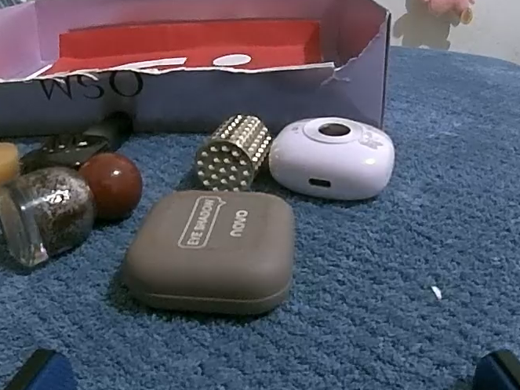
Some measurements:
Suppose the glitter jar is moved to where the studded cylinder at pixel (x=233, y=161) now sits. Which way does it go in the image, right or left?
right
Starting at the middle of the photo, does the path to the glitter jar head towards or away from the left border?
towards
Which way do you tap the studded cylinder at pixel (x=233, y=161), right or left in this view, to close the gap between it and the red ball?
left
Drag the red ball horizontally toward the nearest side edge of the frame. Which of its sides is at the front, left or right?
left
